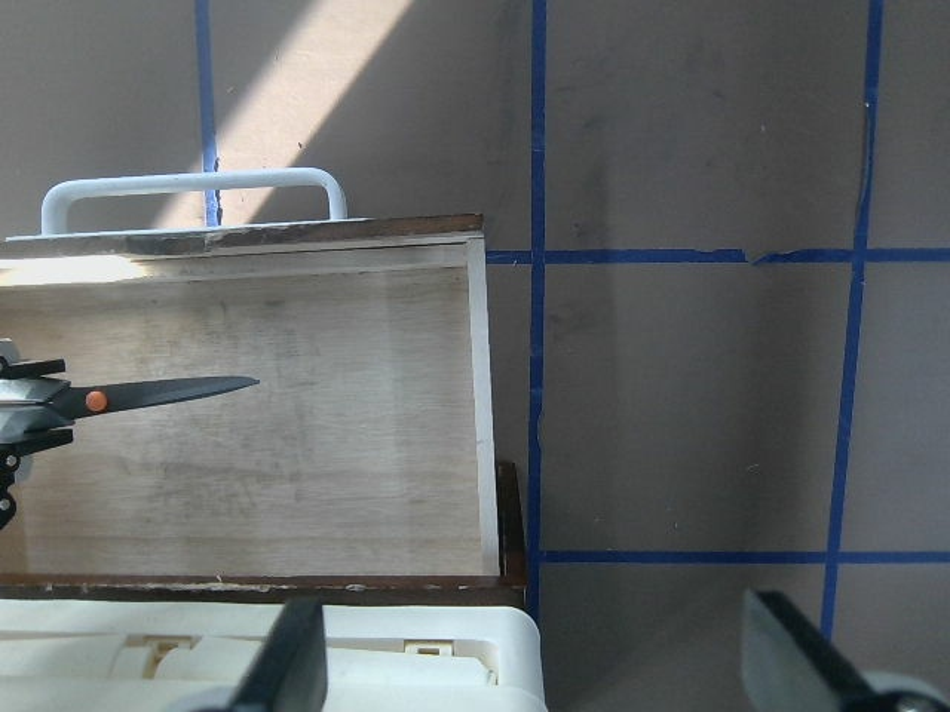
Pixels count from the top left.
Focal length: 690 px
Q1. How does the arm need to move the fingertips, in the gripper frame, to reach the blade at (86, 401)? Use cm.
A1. 20.2cm left; 1.9cm up; 17.2cm forward

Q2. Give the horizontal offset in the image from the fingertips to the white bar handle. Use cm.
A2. 23.4cm left

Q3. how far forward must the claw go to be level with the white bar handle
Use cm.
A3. 22.3cm

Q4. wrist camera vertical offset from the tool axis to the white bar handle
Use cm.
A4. 12.5cm up

